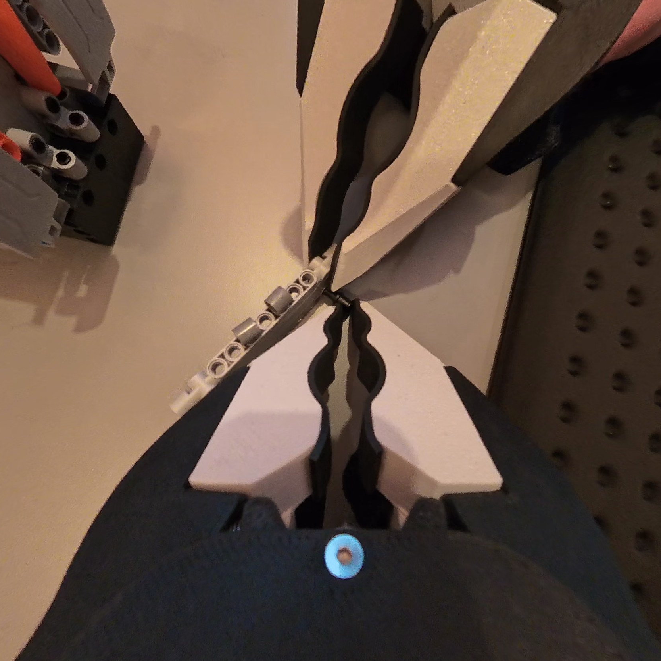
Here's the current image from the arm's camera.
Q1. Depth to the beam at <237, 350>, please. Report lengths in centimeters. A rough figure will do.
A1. about 13 centimetres

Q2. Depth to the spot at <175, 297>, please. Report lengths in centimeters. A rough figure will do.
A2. about 15 centimetres

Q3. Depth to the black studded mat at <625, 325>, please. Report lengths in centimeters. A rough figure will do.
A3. about 14 centimetres

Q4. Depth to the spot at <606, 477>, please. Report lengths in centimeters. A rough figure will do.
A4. about 13 centimetres

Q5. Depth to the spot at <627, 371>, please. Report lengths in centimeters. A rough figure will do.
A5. about 14 centimetres

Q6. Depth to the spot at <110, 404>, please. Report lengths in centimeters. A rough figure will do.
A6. about 14 centimetres

